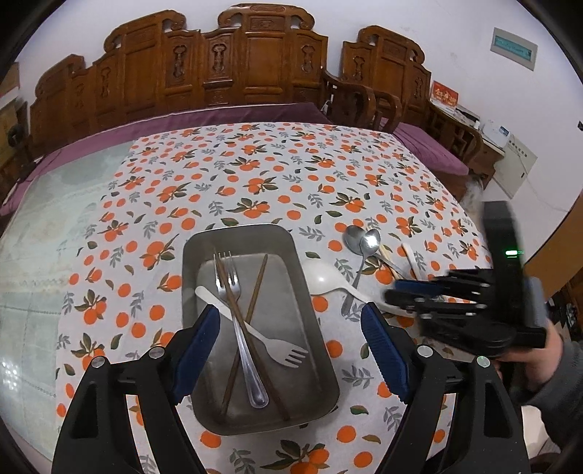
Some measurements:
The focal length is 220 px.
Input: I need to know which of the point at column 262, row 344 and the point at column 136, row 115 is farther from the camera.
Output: The point at column 136, row 115.
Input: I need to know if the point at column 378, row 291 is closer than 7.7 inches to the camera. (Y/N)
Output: N.
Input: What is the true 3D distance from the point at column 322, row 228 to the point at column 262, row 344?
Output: 7.6 inches.
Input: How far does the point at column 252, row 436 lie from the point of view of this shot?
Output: 6.3 inches.
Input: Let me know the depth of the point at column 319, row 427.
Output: 6.8 inches.
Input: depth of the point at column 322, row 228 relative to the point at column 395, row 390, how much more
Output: 10.7 inches.
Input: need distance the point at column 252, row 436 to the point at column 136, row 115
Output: 56.6 inches.
